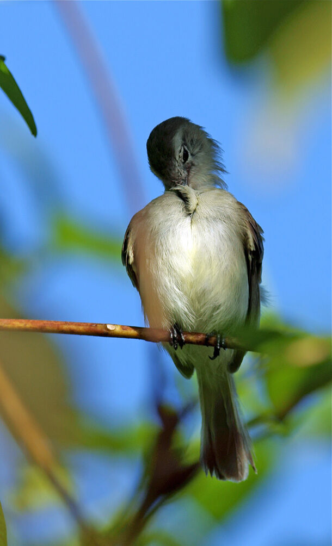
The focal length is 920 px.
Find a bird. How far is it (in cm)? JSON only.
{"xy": [198, 280], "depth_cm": 25.5}
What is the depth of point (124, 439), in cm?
16.6
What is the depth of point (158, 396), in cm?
14.0
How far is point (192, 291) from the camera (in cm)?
25.7
